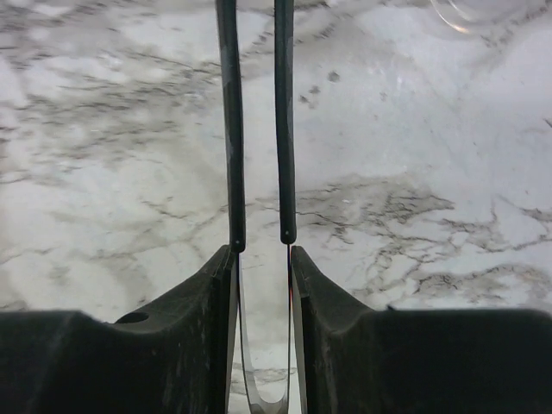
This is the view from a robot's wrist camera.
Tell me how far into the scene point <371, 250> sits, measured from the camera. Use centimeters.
I'd estimate 20.7 centimeters.

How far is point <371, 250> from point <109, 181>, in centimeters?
Best guess: 16.4 centimeters.

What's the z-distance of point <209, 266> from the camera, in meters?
About 0.114 meters from the camera.

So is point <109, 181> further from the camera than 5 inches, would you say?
yes

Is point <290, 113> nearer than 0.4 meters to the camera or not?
yes

